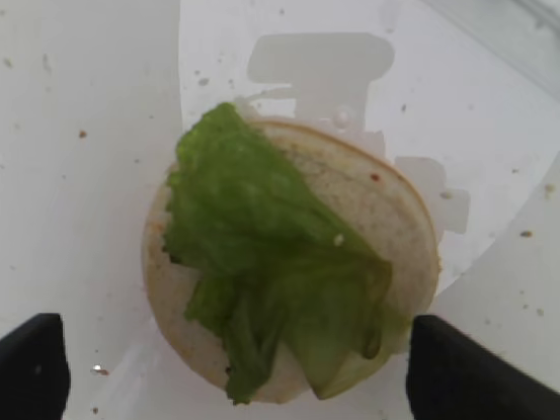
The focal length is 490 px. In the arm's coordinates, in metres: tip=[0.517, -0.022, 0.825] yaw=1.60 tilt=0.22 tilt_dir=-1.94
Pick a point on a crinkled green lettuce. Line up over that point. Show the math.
Crinkled green lettuce: pixel (265, 262)
Where the gripper would land: (253, 311)
Gap right in the picture ≈ 0.002 m
Gap up in the picture ≈ 0.015 m
Picture right, in the arm's axes = (cos(yaw), sin(yaw)) = (cos(1.60), sin(1.60)) = (-0.029, 1.000)
Picture up, in the arm's axes = (-sin(yaw), cos(yaw)) = (-1.000, -0.029)
Move = gap right × picture right + gap up × picture up = 0.002 × (-0.029, 1.000) + 0.015 × (-1.000, -0.029) = (-0.015, 0.002) m
New position = tip + move = (0.517, -0.022) + (-0.015, 0.002) = (0.502, -0.020) m
Distance to move = √((-0.015)² + 0.002²) = 0.015 m
Lined up before moving (within 0.02 m)? 0.015 < 0.02, so yes
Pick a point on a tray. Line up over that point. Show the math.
Tray: pixel (33, 140)
Where the gripper would land: (253, 311)
Gap right in the picture ≈ -0.078 m
Gap up in the picture ≈ 0.042 m
Picture right, in the arm's axes = (cos(yaw), sin(yaw)) = (cos(1.60), sin(1.60)) = (-0.029, 1.000)
Picture up, in the arm's axes = (-sin(yaw), cos(yaw)) = (-1.000, -0.029)
Move = gap right × picture right + gap up × picture up = -0.078 × (-0.029, 1.000) + 0.042 × (-1.000, -0.029) = (-0.040, -0.079) m
New position = tip + move = (0.517, -0.022) + (-0.040, -0.079) = (0.477, -0.101) m
Distance to move = √((-0.040)² + (-0.079)²) = 0.089 m
Lined up before moving (within 0.02 m)? 0.089 ≥ 0.02, so no
